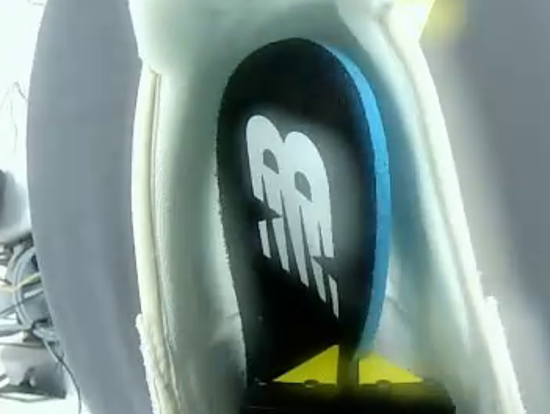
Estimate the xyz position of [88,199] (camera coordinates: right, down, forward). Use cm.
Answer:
(-11.1, -0.6, 17.3)

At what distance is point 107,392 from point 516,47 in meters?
0.327

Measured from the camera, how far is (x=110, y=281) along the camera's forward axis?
17.2 cm

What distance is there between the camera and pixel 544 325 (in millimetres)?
131

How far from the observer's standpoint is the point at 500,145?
0.135 metres

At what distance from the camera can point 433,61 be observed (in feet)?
0.460

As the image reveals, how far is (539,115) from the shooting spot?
0.427 ft

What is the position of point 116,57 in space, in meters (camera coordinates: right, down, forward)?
(-0.101, -0.089, 0.170)

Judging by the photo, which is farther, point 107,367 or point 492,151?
point 107,367

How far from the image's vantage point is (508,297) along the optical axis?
0.444ft

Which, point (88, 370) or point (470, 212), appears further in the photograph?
point (88, 370)

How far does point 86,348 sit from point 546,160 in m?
0.296

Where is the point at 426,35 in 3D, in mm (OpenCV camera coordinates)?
(72, -90, 140)

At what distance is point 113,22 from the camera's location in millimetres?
172

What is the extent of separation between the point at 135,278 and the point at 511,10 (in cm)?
26.1

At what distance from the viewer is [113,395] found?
0.176 metres

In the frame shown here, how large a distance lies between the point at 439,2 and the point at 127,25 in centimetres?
18.1

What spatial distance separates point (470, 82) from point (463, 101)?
1.2cm

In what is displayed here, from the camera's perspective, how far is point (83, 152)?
0.571 ft

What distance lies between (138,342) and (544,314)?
0.764ft

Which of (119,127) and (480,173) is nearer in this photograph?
(480,173)
